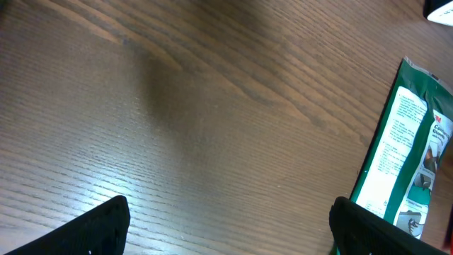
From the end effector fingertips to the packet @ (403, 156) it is 33 centimeters.
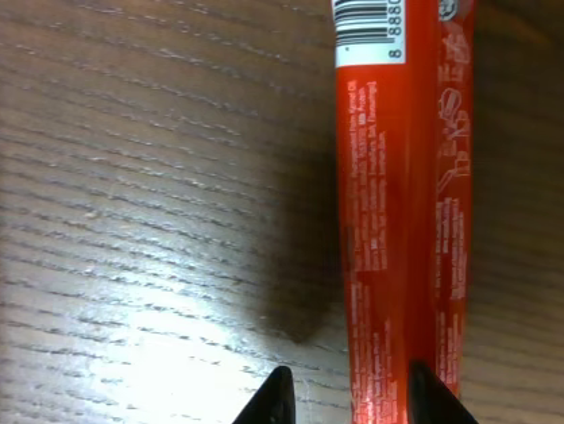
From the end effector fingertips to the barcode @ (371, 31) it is 8 centimeters.
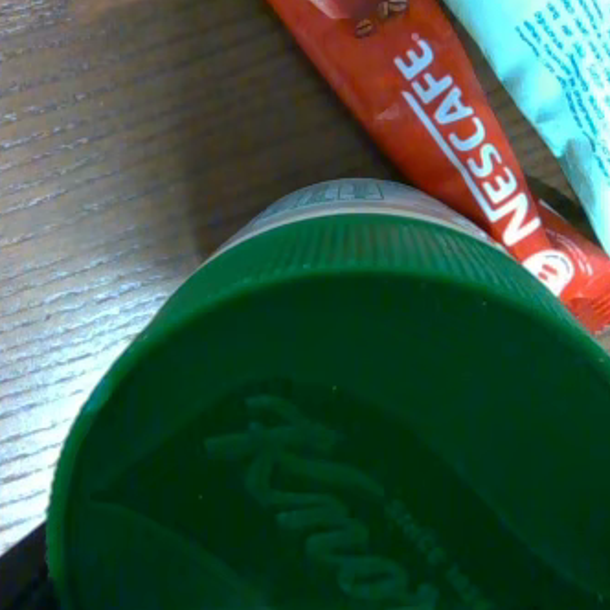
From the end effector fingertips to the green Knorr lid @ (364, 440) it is 4 centimeters.
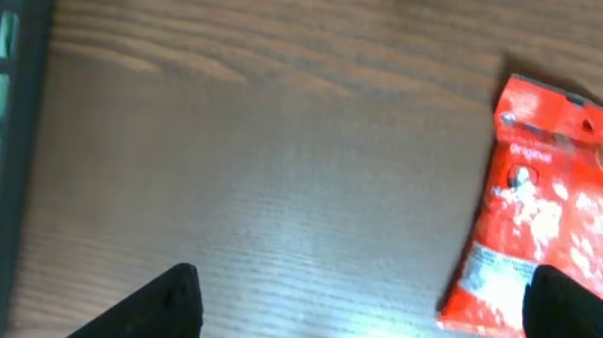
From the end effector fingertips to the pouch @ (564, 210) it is 23 centimeters.
